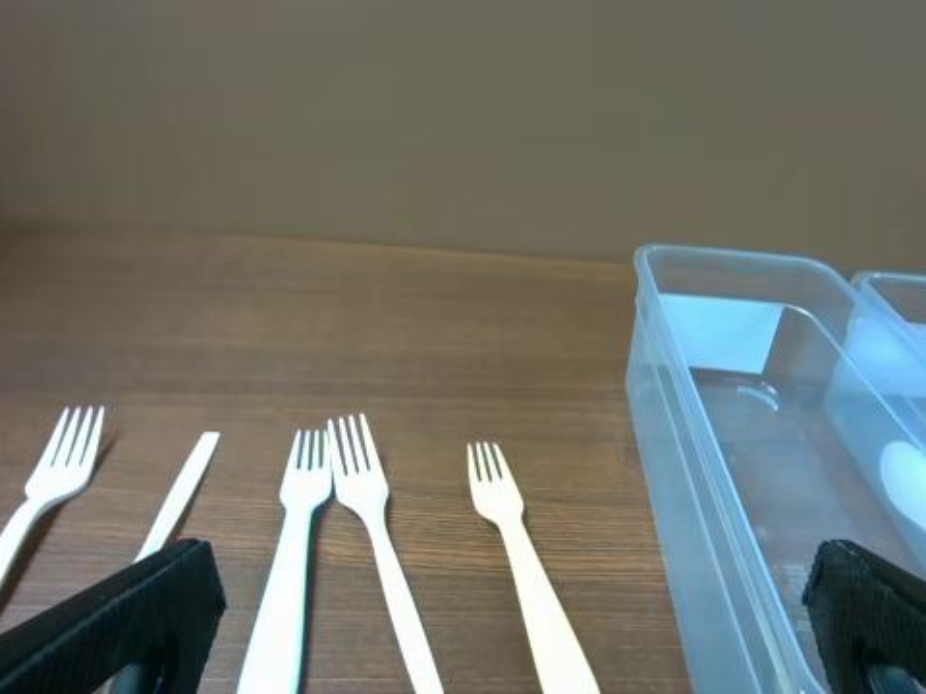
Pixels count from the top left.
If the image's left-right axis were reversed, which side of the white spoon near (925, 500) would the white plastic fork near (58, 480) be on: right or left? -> right
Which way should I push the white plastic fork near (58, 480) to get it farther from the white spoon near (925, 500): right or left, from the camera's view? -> left
